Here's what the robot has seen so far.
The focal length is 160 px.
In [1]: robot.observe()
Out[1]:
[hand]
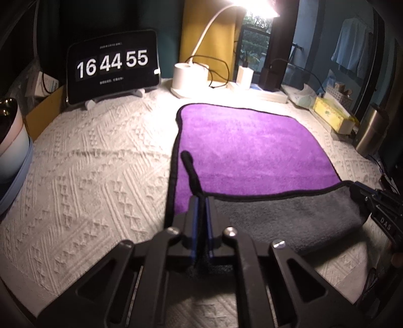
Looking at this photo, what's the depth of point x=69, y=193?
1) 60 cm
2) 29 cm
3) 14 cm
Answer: 3)
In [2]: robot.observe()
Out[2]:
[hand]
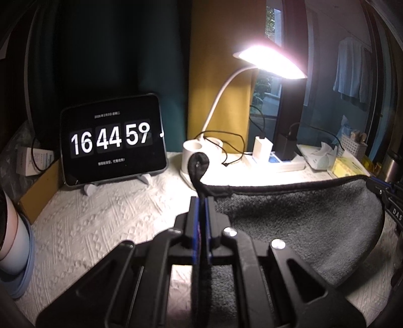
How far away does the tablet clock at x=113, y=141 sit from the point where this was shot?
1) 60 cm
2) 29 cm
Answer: 2)
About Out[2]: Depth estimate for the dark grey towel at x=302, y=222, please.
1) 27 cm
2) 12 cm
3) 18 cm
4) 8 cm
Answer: 2)
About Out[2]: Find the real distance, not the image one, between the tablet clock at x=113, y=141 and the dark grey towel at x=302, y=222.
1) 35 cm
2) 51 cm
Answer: 1)
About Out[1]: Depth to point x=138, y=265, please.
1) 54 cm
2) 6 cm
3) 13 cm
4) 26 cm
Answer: 2)
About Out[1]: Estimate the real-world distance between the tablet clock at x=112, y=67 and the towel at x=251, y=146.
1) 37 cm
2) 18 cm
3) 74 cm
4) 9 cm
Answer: 1)
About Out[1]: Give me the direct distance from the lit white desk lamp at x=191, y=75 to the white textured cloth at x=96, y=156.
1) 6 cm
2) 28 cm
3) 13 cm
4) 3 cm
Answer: 2)
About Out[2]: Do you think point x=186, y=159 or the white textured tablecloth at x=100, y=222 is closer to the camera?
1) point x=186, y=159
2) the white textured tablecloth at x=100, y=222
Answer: 2)
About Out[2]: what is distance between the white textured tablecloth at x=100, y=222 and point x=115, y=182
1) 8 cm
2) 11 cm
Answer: 2)
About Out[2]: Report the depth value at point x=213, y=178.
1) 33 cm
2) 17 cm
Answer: 1)
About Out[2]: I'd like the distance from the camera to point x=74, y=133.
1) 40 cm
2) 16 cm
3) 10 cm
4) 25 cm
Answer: 4)
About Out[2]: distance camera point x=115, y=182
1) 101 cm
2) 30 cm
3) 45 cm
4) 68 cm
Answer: 2)
